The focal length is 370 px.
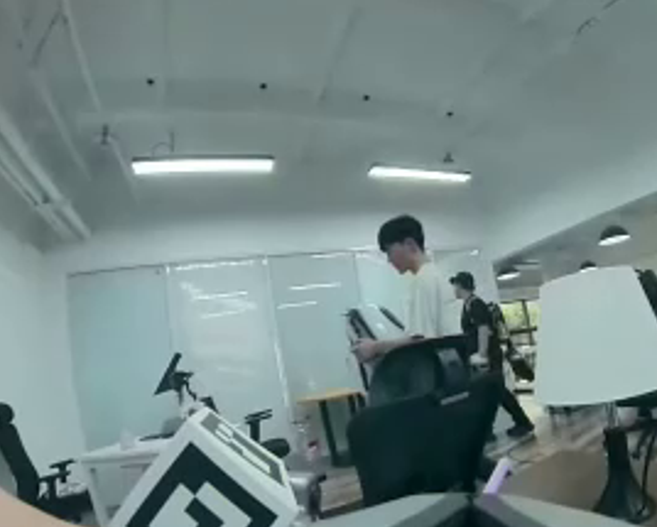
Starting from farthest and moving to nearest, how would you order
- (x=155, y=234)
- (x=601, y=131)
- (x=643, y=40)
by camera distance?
1. (x=155, y=234)
2. (x=601, y=131)
3. (x=643, y=40)

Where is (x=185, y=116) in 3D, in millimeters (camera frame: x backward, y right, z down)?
(-3874, -1479, -1450)

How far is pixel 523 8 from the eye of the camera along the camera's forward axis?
2.76 m

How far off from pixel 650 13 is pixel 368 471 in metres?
4.08

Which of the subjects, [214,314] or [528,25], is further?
[214,314]

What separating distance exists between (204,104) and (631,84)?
4.32 metres

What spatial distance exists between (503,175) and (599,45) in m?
2.34

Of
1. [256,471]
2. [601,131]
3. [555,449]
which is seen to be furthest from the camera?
[601,131]

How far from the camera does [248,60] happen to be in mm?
3525

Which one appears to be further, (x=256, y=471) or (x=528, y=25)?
(x=528, y=25)

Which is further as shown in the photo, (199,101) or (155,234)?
(155,234)

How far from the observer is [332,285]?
4.69 metres

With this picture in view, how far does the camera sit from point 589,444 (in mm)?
2113

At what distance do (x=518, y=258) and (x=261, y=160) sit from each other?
12.368 ft

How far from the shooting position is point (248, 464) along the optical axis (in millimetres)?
171

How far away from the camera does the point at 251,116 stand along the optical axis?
3.98 m

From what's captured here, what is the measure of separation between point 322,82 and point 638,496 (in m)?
4.20

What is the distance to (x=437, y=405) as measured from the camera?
857 millimetres

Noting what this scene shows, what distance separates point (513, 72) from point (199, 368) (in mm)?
4613

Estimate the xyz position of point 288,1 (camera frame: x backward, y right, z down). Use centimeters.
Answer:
(-290.8, -46.0, -209.2)

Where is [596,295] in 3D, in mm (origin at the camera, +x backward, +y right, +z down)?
(-384, 333, 33)

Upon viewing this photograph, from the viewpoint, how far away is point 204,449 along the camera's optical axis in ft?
0.53

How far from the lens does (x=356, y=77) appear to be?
3818 mm
